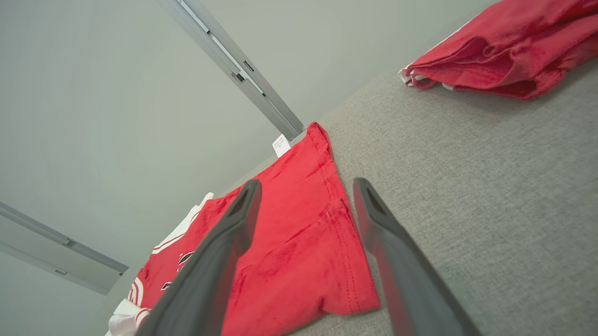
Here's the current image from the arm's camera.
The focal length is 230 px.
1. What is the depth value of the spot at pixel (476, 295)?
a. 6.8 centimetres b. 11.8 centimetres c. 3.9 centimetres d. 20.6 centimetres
b
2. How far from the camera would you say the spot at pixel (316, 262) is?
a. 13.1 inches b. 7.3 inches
b
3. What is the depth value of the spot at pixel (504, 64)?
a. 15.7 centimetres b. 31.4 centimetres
a
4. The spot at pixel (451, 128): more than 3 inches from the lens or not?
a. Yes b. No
a
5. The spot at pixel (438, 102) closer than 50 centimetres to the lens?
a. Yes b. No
a
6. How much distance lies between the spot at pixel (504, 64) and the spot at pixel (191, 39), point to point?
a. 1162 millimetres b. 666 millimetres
b
